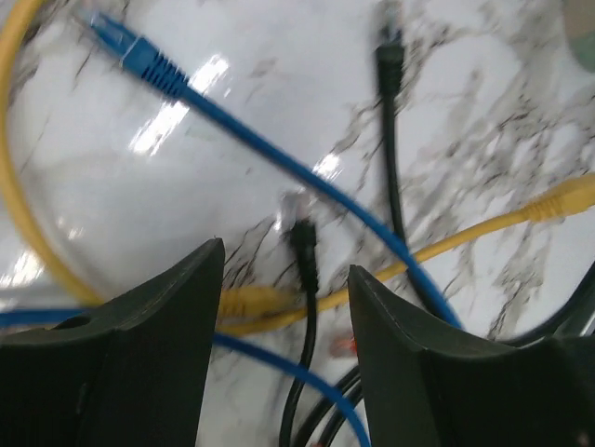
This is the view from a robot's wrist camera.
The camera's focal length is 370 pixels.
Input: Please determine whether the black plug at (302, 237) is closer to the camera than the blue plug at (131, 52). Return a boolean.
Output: false
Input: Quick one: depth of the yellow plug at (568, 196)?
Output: roughly 9 inches
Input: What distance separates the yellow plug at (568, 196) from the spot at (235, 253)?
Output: roughly 8 inches
